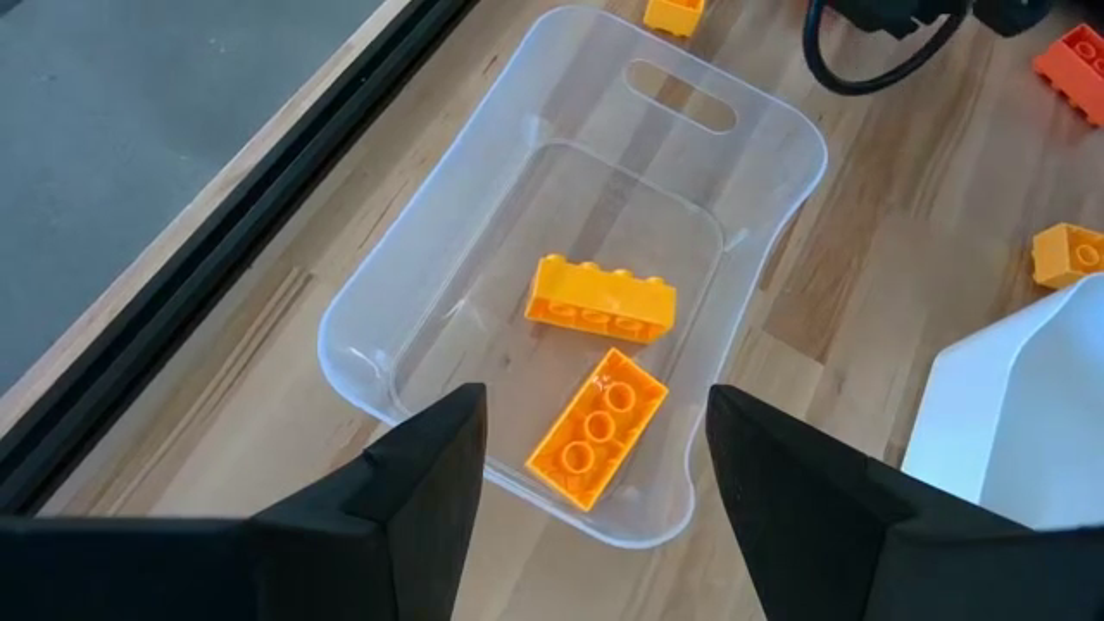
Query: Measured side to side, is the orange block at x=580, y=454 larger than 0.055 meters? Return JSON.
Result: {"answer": false}
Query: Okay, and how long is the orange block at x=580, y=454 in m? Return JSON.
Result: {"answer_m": 0.064}
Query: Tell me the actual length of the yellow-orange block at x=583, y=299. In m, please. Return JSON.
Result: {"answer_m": 0.066}
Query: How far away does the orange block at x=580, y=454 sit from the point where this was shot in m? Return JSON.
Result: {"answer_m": 0.240}
